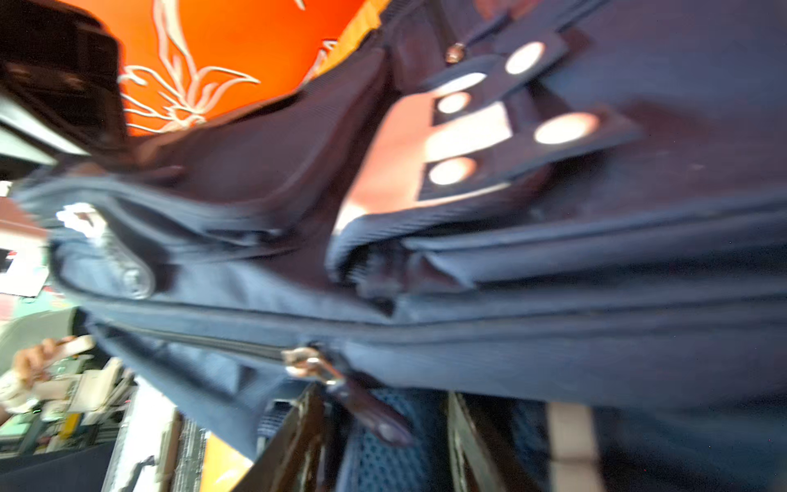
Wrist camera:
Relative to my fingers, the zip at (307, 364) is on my left.
